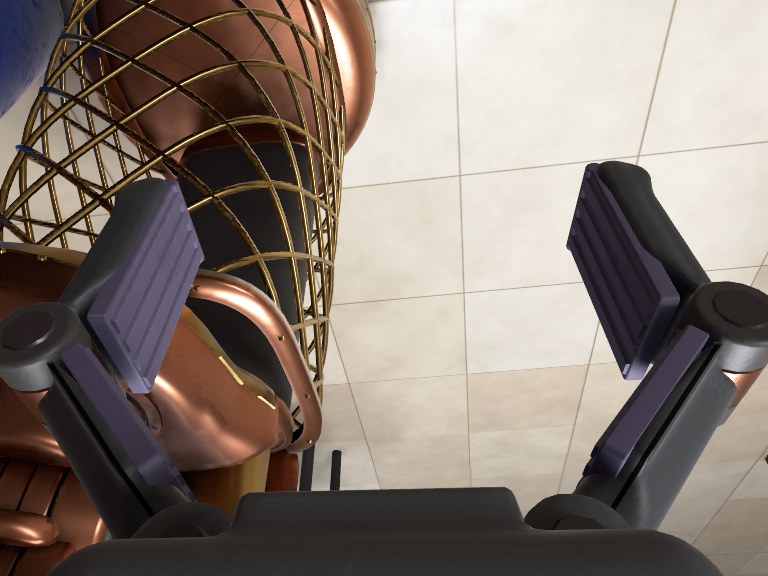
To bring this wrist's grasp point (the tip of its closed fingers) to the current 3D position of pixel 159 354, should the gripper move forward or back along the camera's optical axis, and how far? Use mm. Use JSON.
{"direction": "back", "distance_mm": 18}

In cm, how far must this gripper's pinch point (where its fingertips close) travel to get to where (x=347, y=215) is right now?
141.1

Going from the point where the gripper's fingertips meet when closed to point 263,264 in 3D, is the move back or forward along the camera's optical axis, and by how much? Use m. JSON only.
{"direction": "forward", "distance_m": 0.462}

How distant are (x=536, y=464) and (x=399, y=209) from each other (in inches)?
65.88

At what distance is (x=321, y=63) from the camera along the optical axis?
900 mm

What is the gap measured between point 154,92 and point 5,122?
1.751ft

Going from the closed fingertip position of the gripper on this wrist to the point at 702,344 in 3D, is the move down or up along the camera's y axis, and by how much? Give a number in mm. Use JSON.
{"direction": "down", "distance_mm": 27}

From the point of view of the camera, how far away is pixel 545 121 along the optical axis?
132.8cm

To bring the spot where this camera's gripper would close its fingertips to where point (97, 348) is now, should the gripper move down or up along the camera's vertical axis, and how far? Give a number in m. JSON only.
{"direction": "down", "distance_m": 0.030}

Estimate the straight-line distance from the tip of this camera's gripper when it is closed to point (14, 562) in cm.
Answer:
41.3

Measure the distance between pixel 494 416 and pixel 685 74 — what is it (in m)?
1.49

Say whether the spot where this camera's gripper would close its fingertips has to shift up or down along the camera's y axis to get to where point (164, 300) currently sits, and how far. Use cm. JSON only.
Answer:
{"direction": "down", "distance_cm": 2.1}

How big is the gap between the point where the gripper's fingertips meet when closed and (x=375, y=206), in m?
1.39

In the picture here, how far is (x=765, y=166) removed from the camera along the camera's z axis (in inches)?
56.08

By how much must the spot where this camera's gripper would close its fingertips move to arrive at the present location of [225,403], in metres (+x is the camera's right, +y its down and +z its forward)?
(-0.160, 0.135, 0.424)

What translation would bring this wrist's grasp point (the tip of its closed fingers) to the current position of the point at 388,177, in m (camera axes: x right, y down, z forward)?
(0.012, -0.270, 1.306)

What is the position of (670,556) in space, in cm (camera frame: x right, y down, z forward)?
(2.7, 2.6, 5.3)

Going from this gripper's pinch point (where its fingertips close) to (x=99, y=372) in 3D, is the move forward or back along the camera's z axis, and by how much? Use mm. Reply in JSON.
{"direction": "back", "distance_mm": 47}

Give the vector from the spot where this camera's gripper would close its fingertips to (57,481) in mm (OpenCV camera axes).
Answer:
(-252, 168, 292)

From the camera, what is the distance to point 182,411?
51.9 cm
